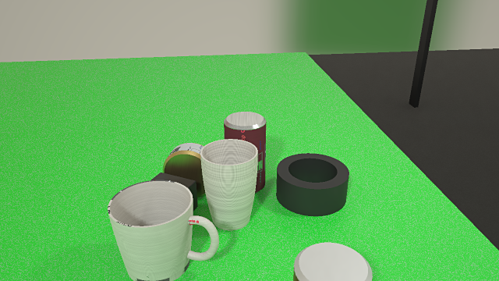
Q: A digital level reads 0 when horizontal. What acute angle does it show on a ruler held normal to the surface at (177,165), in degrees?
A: Around 0°.
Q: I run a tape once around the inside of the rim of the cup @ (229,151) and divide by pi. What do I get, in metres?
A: Around 0.074 m.
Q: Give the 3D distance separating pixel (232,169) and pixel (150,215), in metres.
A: Around 0.126 m.
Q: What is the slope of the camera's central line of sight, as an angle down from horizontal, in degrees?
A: Around 26°.
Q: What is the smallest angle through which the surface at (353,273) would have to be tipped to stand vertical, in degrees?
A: Around 90°.
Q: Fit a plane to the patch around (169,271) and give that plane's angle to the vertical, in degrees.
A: Around 7°.
